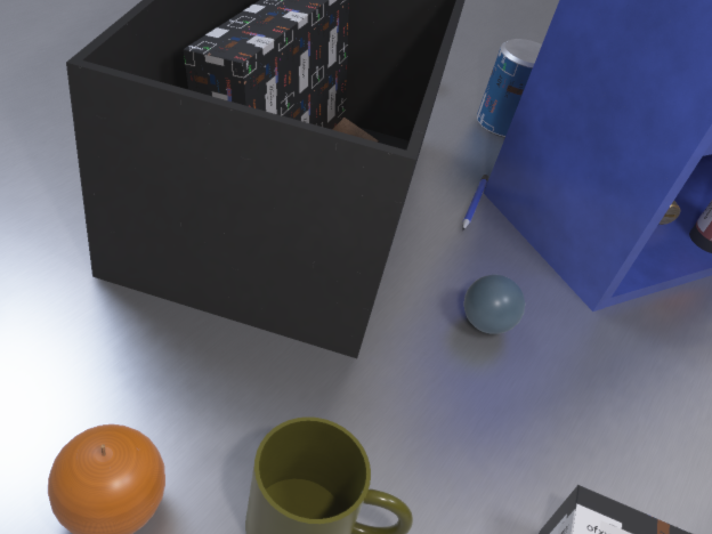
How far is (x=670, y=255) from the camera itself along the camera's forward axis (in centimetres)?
79.2

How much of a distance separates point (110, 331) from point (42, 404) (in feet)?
0.287

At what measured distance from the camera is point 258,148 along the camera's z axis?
0.494m

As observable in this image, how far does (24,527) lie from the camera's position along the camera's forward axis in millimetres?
458

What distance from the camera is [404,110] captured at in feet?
2.835

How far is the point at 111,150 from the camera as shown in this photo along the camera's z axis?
525 mm

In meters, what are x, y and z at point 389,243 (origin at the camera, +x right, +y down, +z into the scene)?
(0.025, -0.018, 0.524)

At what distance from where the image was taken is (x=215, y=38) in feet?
2.015

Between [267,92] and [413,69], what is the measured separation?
256 mm

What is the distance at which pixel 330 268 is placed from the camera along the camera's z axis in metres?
0.555

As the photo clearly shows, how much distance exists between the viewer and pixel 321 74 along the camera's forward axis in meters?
0.731

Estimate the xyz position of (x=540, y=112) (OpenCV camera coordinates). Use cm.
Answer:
(19.2, -16.2, 73.2)

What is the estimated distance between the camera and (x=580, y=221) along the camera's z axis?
714mm

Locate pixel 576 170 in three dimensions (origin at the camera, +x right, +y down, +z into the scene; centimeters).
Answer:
(22.1, -9.7, 70.4)

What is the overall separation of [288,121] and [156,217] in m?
0.157
